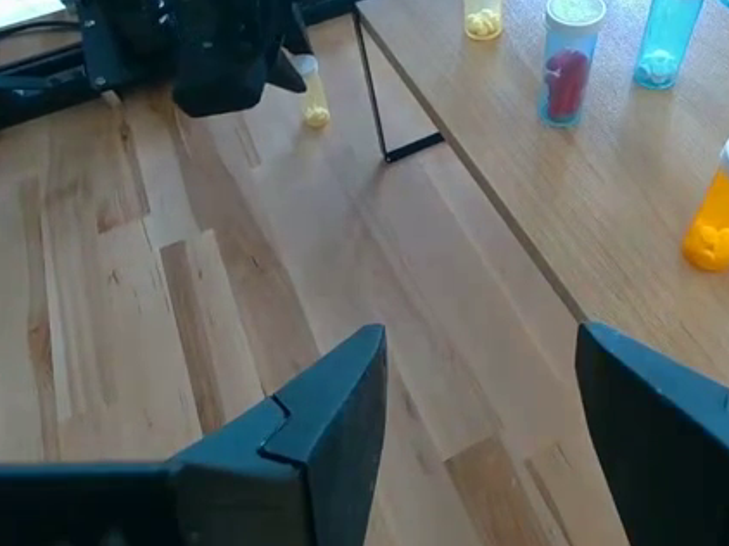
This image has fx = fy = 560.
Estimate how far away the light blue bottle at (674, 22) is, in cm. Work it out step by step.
Real size ≈ 2.2 cm
Edge pixels: (650, 13), (692, 30)
Size in the image = √((692 - 650)² + (30 - 13)²) = 45 px
Distance from the camera = focal length · real size / size in the image = 560 · 2.2 / 45 = 27.4 cm
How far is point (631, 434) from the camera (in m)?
0.083
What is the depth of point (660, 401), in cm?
7.4
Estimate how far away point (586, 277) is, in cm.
24.0
